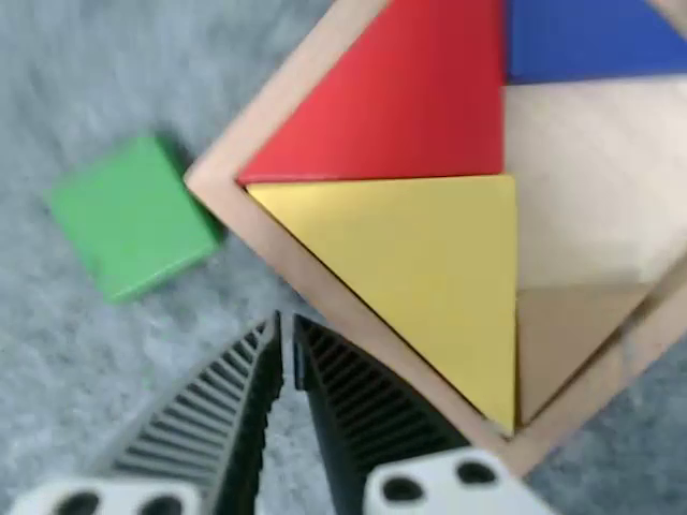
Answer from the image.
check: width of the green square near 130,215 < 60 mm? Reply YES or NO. YES
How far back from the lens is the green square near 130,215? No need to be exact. 0.13 m
